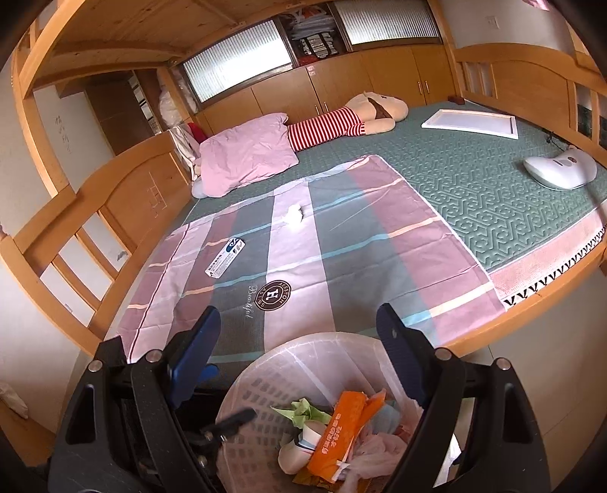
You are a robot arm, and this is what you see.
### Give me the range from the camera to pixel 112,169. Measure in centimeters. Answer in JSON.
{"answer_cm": 68.6}

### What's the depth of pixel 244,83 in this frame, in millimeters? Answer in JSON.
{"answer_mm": 1314}

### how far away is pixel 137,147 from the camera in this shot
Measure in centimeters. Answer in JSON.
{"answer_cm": 84.2}

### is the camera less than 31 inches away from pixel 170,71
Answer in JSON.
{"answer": false}

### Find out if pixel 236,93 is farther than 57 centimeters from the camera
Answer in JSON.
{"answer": true}

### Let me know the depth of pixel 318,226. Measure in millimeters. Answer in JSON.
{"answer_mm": 605}

